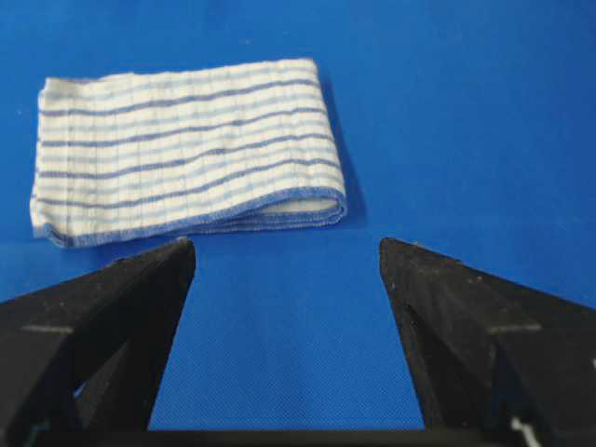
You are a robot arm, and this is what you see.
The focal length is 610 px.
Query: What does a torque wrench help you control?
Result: It helps you control how tightly a bolt or nut is fastened.
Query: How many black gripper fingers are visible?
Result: There are two black gripper fingers.
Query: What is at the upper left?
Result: a folded cloth
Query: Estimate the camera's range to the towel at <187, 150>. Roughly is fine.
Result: 0.38 m.
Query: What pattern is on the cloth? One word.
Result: Striped
